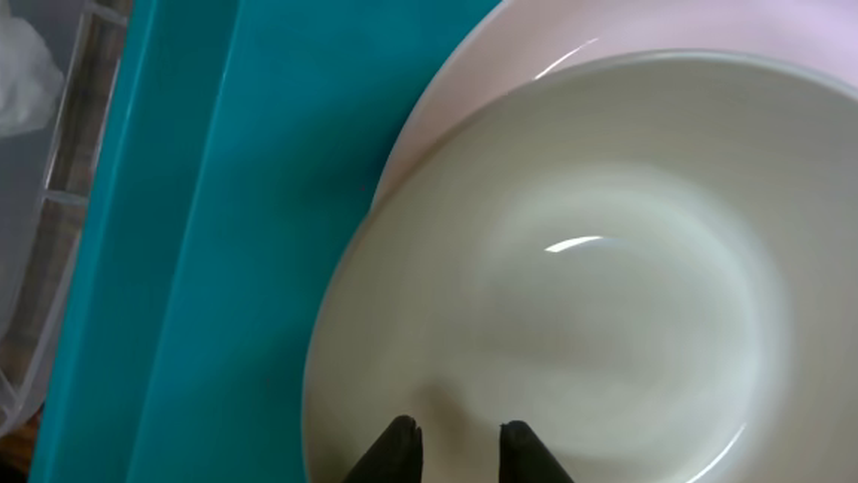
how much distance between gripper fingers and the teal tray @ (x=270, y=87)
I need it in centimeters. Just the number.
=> 9.8
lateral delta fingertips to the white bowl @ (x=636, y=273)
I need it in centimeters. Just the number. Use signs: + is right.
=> +4.5
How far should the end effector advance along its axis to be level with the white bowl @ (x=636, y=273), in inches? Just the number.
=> 1.5
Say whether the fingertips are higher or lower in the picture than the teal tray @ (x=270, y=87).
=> lower
